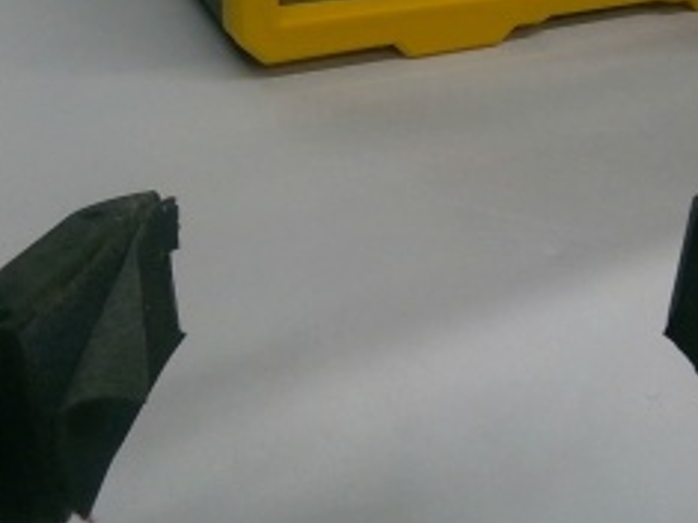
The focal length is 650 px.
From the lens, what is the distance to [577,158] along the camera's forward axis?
0.781ft

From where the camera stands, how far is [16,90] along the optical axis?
24.6 cm

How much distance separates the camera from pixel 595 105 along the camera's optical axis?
0.881ft

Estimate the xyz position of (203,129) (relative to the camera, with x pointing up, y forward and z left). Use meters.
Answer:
(0.047, 0.236, 0.052)

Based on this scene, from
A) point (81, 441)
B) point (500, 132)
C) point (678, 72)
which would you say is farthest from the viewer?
point (678, 72)

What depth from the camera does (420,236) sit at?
201 millimetres

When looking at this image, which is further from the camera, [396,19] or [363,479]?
[396,19]

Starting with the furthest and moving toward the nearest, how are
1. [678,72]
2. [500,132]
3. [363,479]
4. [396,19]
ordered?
[678,72] → [396,19] → [500,132] → [363,479]

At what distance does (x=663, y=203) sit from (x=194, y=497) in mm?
182

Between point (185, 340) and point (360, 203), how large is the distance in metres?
0.075

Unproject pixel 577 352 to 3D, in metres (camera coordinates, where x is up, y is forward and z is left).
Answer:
(-0.025, 0.170, -0.062)

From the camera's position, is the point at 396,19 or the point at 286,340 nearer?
the point at 286,340

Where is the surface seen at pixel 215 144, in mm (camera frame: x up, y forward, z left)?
(41, 229, 46)

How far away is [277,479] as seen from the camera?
0.458 feet

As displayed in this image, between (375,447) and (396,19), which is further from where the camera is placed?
(396,19)

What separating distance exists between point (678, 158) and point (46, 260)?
23.5 cm

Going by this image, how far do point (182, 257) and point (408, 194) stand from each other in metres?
0.076

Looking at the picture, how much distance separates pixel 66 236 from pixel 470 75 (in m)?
0.224

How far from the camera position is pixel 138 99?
0.811 ft

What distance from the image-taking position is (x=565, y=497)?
139 millimetres

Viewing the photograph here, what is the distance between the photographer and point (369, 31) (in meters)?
0.267

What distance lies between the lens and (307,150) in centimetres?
23.0
